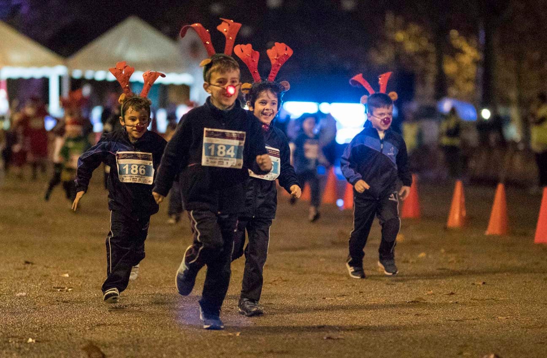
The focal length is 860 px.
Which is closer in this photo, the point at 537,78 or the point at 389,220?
the point at 389,220

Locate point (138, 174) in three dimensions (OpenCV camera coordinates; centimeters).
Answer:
(-109, -4, 696)

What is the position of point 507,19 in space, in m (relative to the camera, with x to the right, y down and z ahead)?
(8.61, -5.86, 31.72)

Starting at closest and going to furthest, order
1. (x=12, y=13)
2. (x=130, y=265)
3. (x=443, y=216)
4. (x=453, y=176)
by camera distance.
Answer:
1. (x=130, y=265)
2. (x=443, y=216)
3. (x=453, y=176)
4. (x=12, y=13)

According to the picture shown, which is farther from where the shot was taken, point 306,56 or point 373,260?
point 306,56

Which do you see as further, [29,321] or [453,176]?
[453,176]

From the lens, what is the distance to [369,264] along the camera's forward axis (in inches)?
376

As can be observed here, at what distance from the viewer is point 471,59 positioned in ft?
170

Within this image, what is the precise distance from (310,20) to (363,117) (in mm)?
25299

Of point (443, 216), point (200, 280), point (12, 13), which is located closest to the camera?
point (200, 280)

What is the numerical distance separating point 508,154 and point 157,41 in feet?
35.2

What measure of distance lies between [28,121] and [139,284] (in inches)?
568

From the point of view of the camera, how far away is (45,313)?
648cm

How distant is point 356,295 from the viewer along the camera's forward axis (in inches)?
295

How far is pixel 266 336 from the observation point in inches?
228

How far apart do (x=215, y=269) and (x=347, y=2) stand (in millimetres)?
54407

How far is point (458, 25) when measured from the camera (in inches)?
1870

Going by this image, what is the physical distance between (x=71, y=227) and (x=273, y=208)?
632 centimetres

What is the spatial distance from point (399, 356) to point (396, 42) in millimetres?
46847

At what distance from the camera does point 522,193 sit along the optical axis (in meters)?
20.2

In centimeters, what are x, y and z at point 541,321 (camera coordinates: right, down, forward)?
(199, 106, 643)

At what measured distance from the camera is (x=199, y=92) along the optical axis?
26.3 metres

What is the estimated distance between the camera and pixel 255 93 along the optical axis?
6.89m
